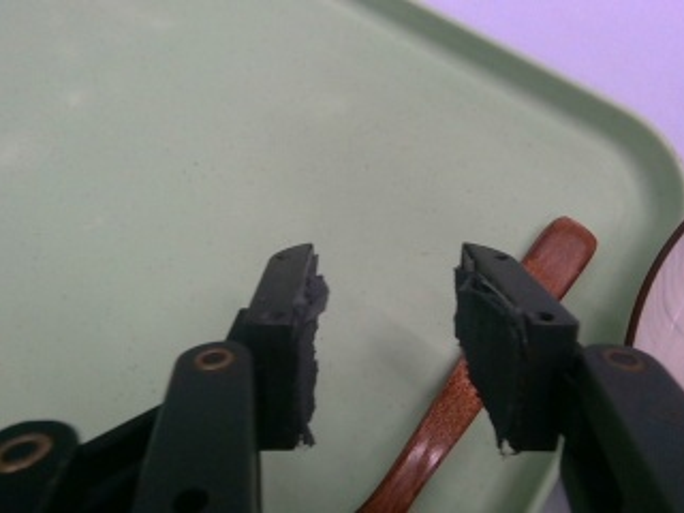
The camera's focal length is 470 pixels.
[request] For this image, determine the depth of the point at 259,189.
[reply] I'd say 0.162 m.
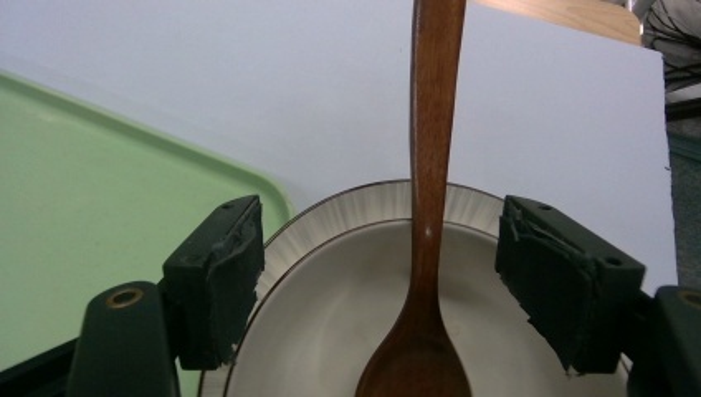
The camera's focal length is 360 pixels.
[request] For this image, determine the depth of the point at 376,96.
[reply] I'd say 0.253 m.
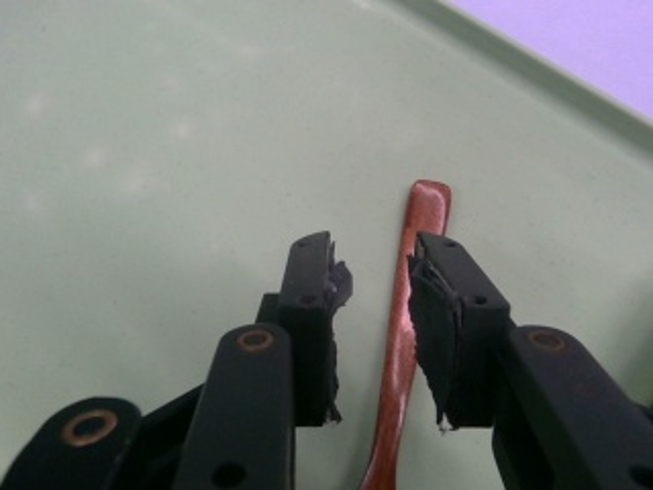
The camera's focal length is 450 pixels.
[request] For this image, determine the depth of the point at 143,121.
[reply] I'd say 0.204 m.
